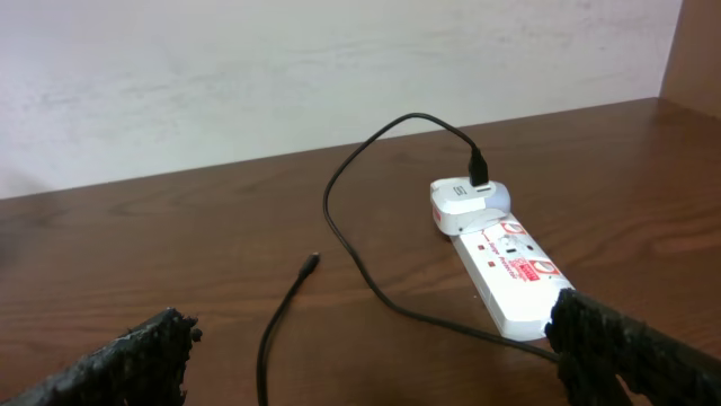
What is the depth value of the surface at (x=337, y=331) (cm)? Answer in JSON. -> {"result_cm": 29.6}
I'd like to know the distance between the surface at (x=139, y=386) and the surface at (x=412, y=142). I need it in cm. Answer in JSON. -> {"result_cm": 54.1}
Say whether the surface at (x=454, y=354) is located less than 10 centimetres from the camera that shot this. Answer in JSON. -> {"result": false}
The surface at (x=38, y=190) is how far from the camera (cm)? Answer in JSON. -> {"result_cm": 61.7}
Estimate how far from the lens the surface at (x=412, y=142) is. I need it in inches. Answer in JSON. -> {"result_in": 23.0}
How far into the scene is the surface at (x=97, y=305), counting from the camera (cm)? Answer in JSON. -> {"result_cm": 36.2}
